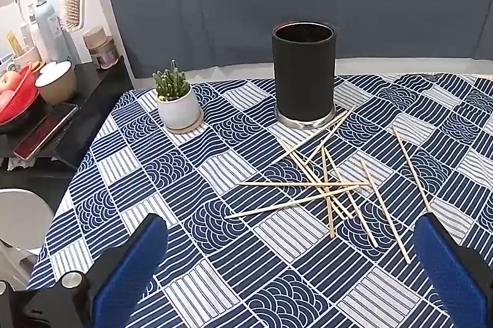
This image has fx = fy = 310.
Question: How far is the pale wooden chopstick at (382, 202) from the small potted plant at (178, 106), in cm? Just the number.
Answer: 37.0

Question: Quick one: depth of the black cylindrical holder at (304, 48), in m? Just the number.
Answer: 0.453

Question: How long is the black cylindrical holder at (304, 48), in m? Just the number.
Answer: 0.191

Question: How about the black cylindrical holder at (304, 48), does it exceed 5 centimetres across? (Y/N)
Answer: Y

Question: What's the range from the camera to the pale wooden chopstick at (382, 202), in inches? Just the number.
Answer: 16.1

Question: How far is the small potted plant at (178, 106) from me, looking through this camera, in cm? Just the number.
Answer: 51.3

